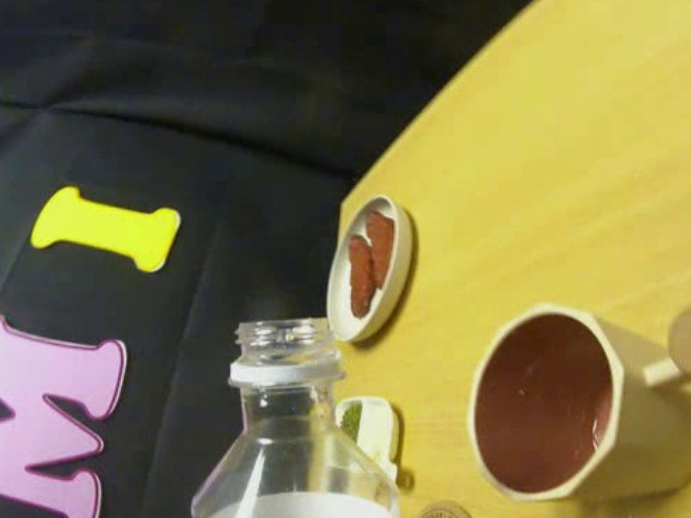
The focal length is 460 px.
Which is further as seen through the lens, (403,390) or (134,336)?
(134,336)

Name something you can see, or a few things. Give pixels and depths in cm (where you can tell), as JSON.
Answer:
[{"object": "cream faceted cup", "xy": [591, 406]}, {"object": "small white dish", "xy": [370, 267], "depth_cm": 61.8}, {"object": "wooden table", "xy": [662, 153], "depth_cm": 23.6}]

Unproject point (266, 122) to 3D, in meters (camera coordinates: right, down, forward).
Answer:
(-0.170, -0.364, 1.003)

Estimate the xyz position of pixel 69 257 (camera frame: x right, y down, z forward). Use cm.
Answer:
(-49.2, -3.0, 73.1)

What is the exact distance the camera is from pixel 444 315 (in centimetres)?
42.3

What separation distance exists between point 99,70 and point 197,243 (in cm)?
56.8

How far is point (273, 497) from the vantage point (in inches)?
3.73

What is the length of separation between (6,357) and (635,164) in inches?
32.85

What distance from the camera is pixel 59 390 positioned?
58.3 centimetres

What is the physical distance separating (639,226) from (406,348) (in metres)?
0.29

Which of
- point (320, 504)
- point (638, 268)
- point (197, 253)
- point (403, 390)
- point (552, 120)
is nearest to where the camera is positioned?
point (320, 504)

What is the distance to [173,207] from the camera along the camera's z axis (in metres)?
0.88

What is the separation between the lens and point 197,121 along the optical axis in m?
0.99

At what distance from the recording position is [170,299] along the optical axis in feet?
2.46

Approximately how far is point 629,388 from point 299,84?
0.97 m

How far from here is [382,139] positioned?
1.03 m

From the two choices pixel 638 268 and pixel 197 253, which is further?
pixel 197 253

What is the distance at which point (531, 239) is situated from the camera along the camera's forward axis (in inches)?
13.46
